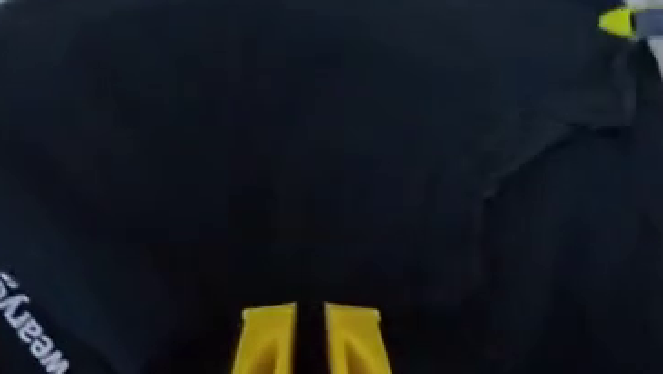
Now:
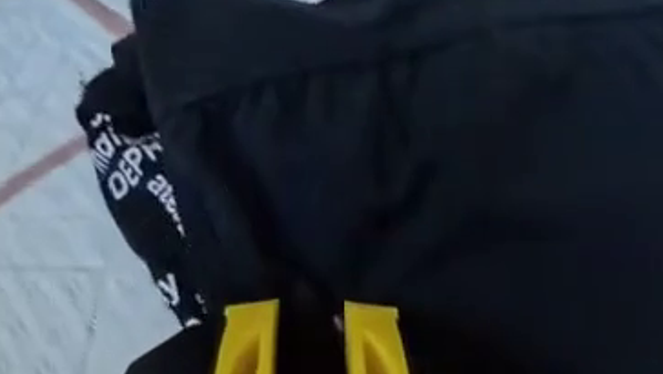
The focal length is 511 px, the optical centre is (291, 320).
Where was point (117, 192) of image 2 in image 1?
out of view
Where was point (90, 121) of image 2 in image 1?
out of view
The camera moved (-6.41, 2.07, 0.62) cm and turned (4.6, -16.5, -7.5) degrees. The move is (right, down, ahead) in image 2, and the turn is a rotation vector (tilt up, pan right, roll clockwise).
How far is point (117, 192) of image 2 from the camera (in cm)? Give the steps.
In image 1: out of view, so can't triangulate
Depth: about 18.7 cm
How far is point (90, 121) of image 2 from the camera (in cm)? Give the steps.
In image 1: out of view, so can't triangulate
Depth: about 18.6 cm
